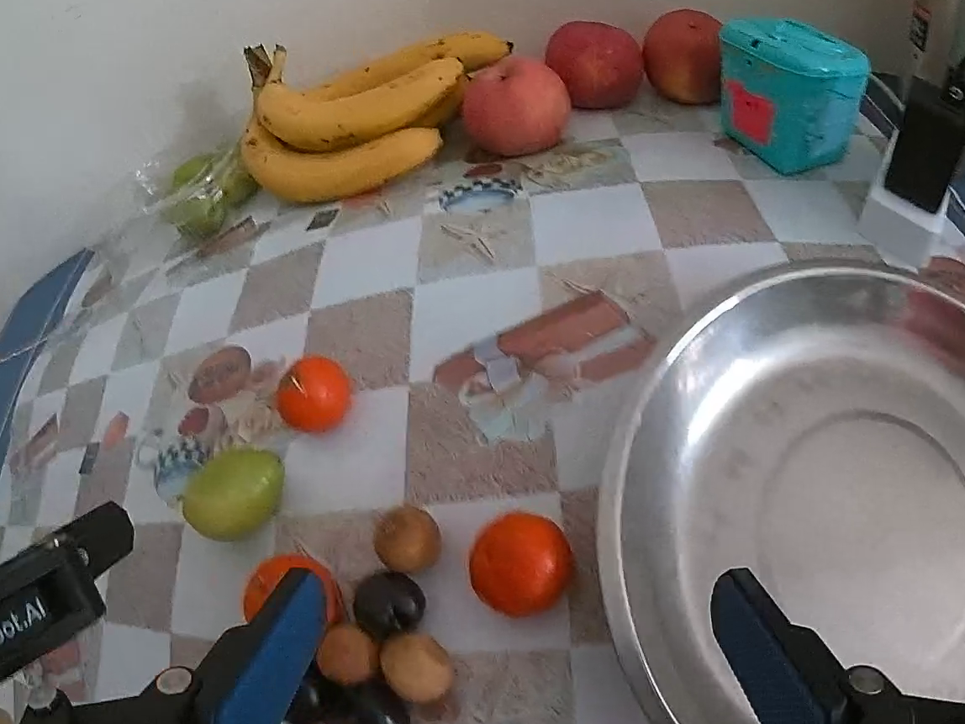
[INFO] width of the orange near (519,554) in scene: 1.4 in
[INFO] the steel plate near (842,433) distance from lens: 7.5 in
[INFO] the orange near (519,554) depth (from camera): 6.5 in
